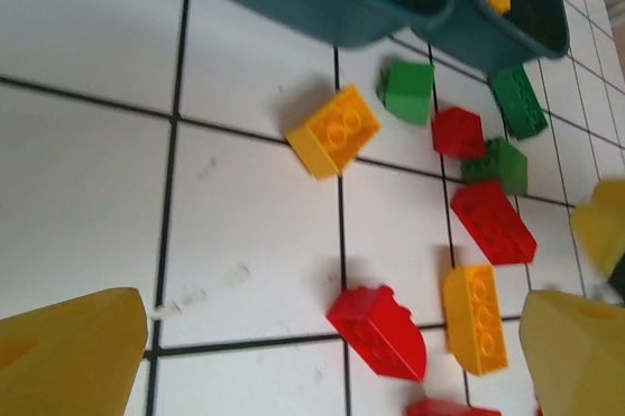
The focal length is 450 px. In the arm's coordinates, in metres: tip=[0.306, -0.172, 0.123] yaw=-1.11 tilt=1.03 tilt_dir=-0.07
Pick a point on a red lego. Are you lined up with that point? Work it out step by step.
Red lego: pixel (375, 325)
Spot straight below the gripper: (145, 315)
Error right in the image ≈ 0.096 m
Error up in the image ≈ -0.003 m
Image right, in the arm's axes = (cos(yaw), sin(yaw)) = (cos(-1.11), sin(-1.11)) = (0.445, -0.896)
Image up, in the arm's axes = (-sin(yaw), cos(yaw)) = (0.896, 0.445)
Move = error right * image right + error up * image up = 0.096 * (0.445, -0.896) + (-0.003) * (0.896, 0.445) = (0.040, -0.087) m
New position = tip + move = (0.306, -0.172) + (0.040, -0.087) = (0.346, -0.259) m
Distance to move = sqrt(0.040^2 + (-0.087)^2) = 0.096 m
Lined up (within 0.02 m)? 0.096 >= 0.02, so no
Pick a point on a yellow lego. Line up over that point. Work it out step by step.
Yellow lego: pixel (330, 140)
Spot straight below the gripper: (145, 315)
Error right in the image ≈ 0.074 m
Error up in the image ≈ 0.088 m
Image right, in the arm's axes = (cos(yaw), sin(yaw)) = (cos(-1.11), sin(-1.11)) = (0.445, -0.896)
Image up, in the arm's axes = (-sin(yaw), cos(yaw)) = (0.896, 0.445)
Move = error right * image right + error up * image up = 0.074 * (0.445, -0.896) + 0.088 * (0.896, 0.445) = (0.112, -0.027) m
New position = tip + move = (0.306, -0.172) + (0.112, -0.027) = (0.418, -0.199) m
Distance to move = sqrt(0.112^2 + (-0.027)^2) = 0.115 m
Lined up to begin with (within 0.02 m)? 0.115 >= 0.02, so no
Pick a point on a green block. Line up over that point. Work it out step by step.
Green block: pixel (512, 88)
Spot straight below the gripper: (145, 315)
Error right in the image ≈ 0.277 m
Error up in the image ≈ 0.191 m
Image right, in the arm's axes = (cos(yaw), sin(yaw)) = (cos(-1.11), sin(-1.11)) = (0.445, -0.896)
Image up, in the arm's axes = (-sin(yaw), cos(yaw)) = (0.896, 0.445)
Move = error right * image right + error up * image up = 0.277 * (0.445, -0.896) + 0.191 * (0.896, 0.445) = (0.294, -0.163) m
New position = tip + move = (0.306, -0.172) + (0.294, -0.163) = (0.600, -0.335) m
Distance to move = sqrt(0.294^2 + (-0.163)^2) = 0.336 m
Lined up to begin with (within 0.02 m)? 0.336 >= 0.02, so no
